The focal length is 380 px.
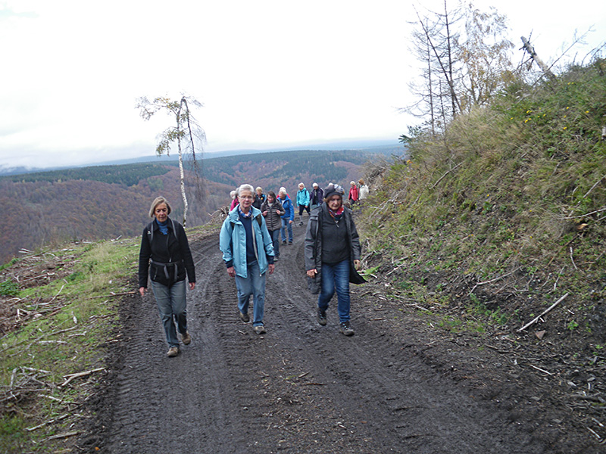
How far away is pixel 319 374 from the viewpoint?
4.45 meters

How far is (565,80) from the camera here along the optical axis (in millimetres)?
8195

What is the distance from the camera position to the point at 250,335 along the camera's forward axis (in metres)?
5.75

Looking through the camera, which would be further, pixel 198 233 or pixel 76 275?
pixel 198 233

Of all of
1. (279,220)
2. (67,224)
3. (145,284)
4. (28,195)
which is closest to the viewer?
(145,284)

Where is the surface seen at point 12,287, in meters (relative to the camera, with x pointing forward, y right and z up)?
(9.54, -7.24, -1.50)

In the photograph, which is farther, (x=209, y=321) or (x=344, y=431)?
(x=209, y=321)

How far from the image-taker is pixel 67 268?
11.5 meters

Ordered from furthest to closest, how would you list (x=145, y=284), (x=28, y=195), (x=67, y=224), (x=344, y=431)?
1. (x=28, y=195)
2. (x=67, y=224)
3. (x=145, y=284)
4. (x=344, y=431)

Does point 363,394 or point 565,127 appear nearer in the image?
point 363,394

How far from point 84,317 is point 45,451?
12.8 feet

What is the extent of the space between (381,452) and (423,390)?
42.8 inches

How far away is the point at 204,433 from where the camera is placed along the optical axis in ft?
11.6

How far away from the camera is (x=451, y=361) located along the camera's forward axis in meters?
4.56

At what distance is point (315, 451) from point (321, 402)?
700 millimetres

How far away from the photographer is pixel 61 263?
1237cm

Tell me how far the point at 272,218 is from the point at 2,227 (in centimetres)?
6267

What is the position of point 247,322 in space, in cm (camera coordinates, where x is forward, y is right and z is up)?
(625, -91, -157)

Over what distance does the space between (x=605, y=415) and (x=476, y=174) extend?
6.07 metres

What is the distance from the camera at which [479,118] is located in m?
9.55

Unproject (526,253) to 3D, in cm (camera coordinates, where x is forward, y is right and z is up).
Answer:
(600, 350, -42)

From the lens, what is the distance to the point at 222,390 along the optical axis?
168 inches

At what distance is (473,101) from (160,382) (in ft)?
41.1
